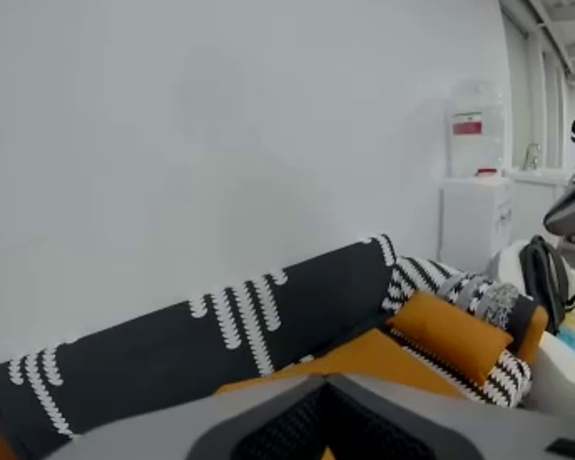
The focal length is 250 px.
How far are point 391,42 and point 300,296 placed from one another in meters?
1.041

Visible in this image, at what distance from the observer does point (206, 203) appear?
672 mm

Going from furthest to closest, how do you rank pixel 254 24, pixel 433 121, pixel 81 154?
pixel 433 121, pixel 254 24, pixel 81 154

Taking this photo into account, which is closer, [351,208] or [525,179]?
[351,208]

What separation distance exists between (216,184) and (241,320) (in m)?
0.390

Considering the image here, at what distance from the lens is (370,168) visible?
0.891 meters

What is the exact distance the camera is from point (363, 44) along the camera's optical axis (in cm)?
78.9

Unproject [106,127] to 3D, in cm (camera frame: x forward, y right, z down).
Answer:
(52.6, -43.7, -25.1)

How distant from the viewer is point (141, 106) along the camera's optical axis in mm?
555

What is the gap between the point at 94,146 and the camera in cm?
52.2

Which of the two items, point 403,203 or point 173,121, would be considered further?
point 403,203

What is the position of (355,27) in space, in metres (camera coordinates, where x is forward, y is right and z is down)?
(0.763, 0.228, -0.736)

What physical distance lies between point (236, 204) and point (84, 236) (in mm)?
406

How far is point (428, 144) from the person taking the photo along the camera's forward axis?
3.330 ft

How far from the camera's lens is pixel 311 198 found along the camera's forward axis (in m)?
0.808

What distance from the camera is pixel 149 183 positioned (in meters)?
0.600

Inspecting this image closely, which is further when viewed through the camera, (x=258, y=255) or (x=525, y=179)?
(x=525, y=179)

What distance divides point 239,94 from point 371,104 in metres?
0.483

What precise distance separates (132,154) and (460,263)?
1.363m

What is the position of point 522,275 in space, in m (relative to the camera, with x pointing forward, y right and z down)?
(0.743, 0.920, 0.162)

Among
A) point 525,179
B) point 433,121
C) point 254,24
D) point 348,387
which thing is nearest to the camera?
point 348,387

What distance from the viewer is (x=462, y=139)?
3.172 ft

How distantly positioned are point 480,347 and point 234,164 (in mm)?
810
